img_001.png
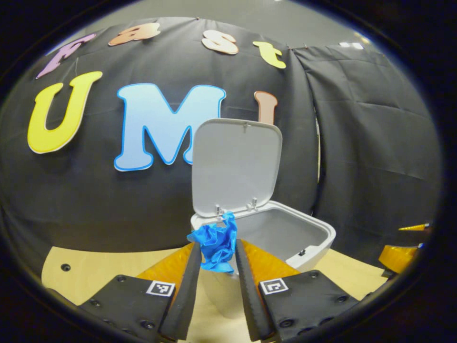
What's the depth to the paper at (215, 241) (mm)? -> 126mm.
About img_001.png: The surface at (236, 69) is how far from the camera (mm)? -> 520mm.
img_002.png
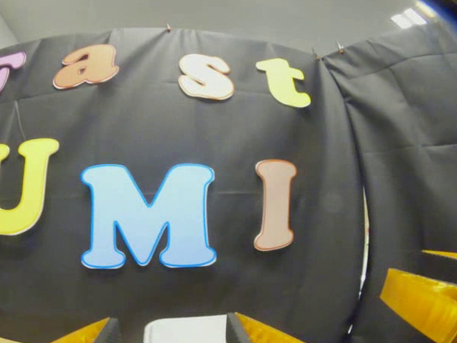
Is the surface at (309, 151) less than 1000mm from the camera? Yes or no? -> Yes.
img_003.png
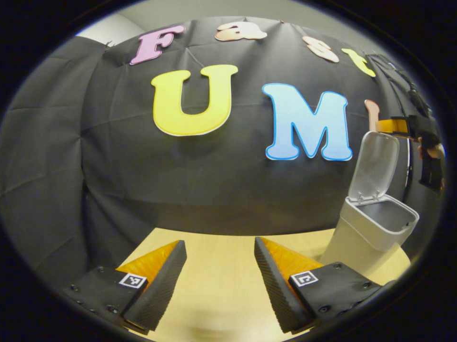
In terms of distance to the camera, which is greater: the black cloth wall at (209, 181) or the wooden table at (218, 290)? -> The black cloth wall.
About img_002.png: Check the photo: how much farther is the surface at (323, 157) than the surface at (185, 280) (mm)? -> 275mm.
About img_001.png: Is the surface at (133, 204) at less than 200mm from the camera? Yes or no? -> No.
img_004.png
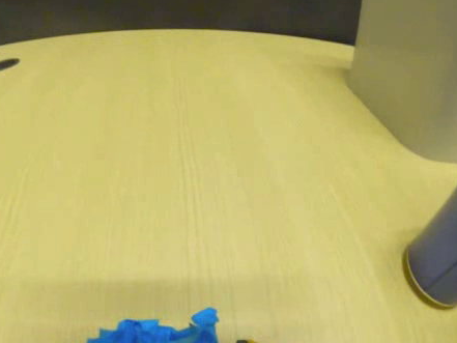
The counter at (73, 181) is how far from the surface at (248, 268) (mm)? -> 138mm.
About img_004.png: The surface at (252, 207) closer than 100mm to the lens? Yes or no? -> No.
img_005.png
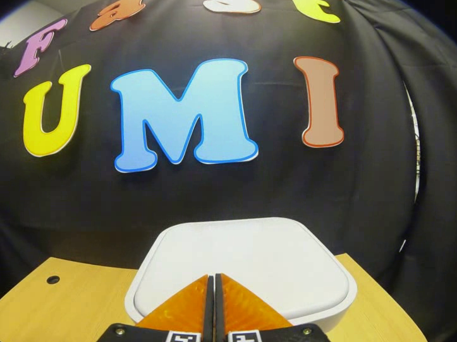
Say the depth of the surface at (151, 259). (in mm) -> 180mm.
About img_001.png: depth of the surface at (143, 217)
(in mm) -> 414mm.
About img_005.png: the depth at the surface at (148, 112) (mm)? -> 424mm.
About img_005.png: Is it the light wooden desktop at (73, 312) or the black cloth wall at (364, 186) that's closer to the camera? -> The light wooden desktop.
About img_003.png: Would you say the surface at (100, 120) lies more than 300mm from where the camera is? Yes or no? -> Yes.
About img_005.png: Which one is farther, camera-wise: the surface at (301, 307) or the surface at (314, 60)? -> The surface at (314, 60).
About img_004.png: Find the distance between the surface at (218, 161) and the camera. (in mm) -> 254mm.
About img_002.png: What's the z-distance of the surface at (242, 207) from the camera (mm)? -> 702mm.
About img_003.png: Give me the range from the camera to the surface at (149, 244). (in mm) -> 482mm.
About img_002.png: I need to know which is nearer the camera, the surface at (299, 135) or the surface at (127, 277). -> The surface at (127, 277).
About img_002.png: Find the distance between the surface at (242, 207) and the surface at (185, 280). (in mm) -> 288mm.
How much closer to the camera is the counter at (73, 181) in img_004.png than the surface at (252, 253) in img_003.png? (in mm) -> 260mm.
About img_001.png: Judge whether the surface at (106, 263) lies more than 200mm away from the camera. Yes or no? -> Yes.
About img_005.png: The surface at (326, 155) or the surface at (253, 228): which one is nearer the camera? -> The surface at (253, 228).
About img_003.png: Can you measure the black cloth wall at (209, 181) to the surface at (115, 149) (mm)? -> 456mm.
